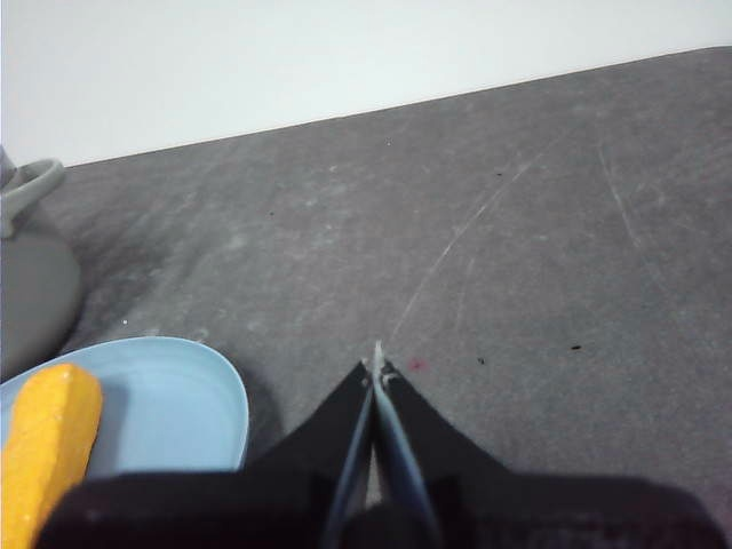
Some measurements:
How much more depth does point (288, 189) have than point (365, 374)?
17.1 in
How much more depth does point (379, 122) have than point (78, 291)?
11.8 in
How much more depth does point (491, 89) have than point (431, 140)?
4.6 in
how far away is point (379, 122) from point (443, 98)
4.2 in
Please tell me the depth of point (443, 98) as seen from the camera.
28.5 in
How far does point (431, 140) sit from point (288, 189)?
6.9 in
how far between point (365, 374) and point (491, 89)
26.6 in
